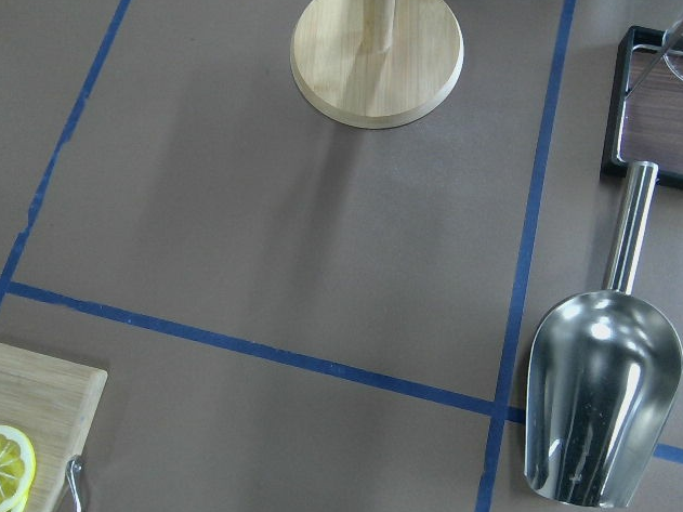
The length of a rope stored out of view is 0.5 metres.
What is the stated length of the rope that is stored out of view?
0.5 metres
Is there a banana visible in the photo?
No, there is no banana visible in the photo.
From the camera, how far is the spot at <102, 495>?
Maybe 36.2 centimetres.
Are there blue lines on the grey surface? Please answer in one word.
Yes
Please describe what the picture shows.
The picture shows a grey surface marked with blue lines, on which there are a shiny metal scoop, a round wooden base with an upright post, part of a dark tray, and part of a wooden board with a lemon slice.
